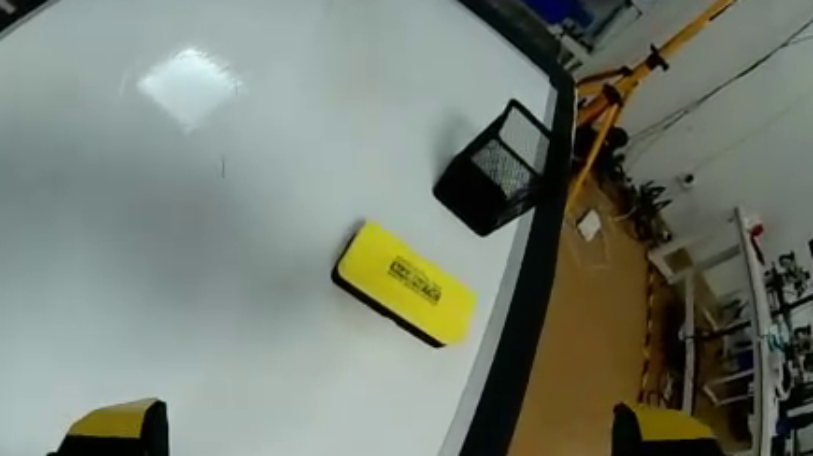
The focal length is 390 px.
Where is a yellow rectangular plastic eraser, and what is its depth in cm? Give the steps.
Pixel: (384, 271)
Opposite edges: (349, 248), (466, 330)
Span in pixels = √((466 - 349)² + (330 - 248)²) = 143 px
True span ≈ 11.0 cm
Depth = focal length · true span / span in pixels = 390 · 11.0 / 143 = 30.0 cm
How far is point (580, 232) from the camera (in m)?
1.87
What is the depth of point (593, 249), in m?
1.87
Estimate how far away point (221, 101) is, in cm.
30.4
